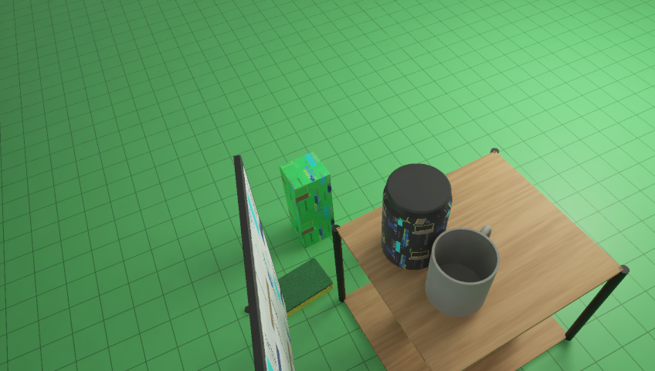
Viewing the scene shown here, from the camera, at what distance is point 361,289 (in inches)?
36.16

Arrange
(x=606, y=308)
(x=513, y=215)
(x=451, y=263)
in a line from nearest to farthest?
(x=451, y=263)
(x=513, y=215)
(x=606, y=308)

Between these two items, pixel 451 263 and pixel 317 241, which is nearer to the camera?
pixel 451 263

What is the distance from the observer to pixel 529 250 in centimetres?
68.6

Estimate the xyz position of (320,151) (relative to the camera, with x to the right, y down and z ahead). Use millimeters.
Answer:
(-18, -83, 1165)

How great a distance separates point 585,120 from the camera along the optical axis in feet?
3.849

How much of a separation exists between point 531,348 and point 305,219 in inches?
18.03

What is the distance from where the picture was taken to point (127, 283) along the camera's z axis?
967mm

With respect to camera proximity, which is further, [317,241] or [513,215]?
[317,241]

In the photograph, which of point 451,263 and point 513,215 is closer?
point 451,263

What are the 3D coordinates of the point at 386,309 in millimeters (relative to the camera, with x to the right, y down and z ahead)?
(109, 230, 890)

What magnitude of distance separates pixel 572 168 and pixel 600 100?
0.258m

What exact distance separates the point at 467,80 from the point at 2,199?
119.8 cm

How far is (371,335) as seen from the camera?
861 millimetres

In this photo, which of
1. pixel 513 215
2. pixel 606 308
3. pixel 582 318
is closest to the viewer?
pixel 513 215

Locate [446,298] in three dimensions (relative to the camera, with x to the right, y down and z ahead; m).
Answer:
(0.149, 0.142, 0.604)

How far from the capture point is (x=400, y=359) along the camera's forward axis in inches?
32.67

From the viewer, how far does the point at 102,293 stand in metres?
0.957

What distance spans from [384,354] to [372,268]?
0.776ft

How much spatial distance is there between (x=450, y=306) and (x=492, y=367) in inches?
11.01

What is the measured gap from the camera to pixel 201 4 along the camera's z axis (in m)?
1.637

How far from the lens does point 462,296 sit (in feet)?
1.917

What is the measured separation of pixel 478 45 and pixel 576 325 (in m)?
0.874
